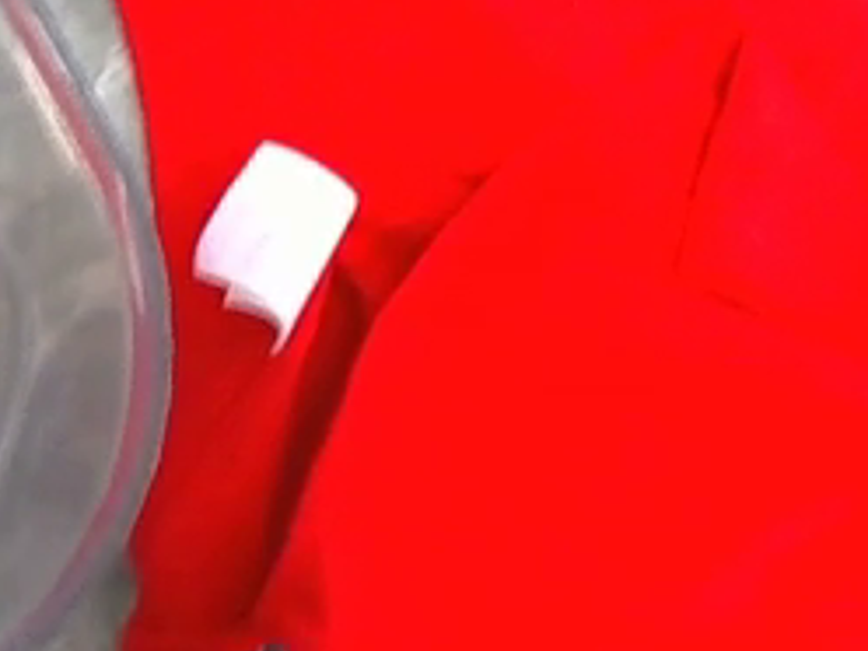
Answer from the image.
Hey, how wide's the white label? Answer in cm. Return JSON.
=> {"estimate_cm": 1.9}
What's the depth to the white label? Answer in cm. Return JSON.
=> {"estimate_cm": 21.3}
